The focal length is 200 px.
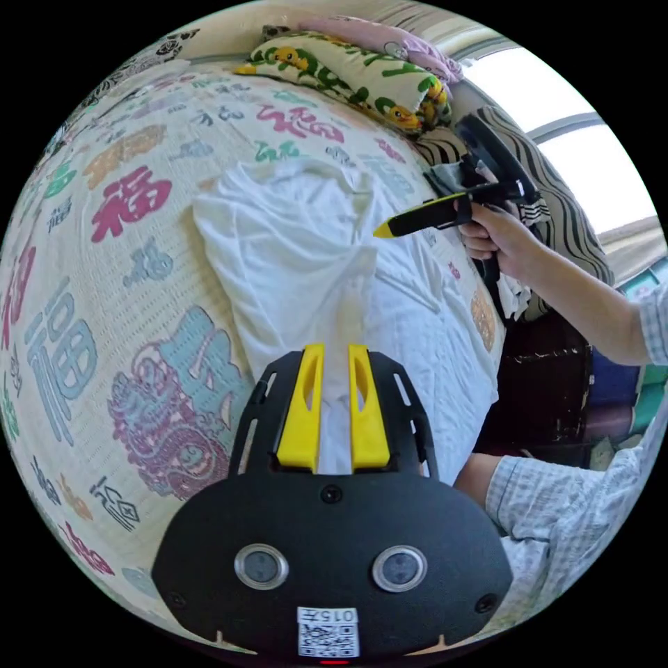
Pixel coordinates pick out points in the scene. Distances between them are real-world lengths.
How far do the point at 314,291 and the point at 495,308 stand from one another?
23.15 inches

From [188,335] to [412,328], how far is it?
24.7cm

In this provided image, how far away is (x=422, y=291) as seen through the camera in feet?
0.868

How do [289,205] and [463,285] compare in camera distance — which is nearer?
[289,205]

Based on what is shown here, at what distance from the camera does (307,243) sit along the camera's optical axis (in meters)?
0.192

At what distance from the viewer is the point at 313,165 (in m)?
0.209

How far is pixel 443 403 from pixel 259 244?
0.312 metres

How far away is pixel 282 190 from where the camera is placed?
0.186 m

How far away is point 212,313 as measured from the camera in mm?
144

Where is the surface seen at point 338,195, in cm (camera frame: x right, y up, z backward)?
(0.3, 19.9, -22.4)

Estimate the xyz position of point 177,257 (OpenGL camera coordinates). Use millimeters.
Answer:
(-143, 75, -131)

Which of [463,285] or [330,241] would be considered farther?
[463,285]

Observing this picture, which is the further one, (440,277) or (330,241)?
(440,277)

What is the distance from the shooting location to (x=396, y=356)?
0.227 meters

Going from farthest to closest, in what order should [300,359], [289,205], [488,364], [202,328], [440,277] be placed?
1. [488,364]
2. [440,277]
3. [289,205]
4. [202,328]
5. [300,359]

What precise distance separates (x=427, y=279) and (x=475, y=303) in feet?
0.676

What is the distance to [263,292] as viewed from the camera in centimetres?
16.3

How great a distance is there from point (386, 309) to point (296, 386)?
0.563ft

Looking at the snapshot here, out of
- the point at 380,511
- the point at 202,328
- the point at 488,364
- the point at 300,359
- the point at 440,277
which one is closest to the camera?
the point at 380,511

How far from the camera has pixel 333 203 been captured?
217mm

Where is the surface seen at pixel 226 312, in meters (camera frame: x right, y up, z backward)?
(-0.093, 0.025, -0.150)

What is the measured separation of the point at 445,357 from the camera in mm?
275

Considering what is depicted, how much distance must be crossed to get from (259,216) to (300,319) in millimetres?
119
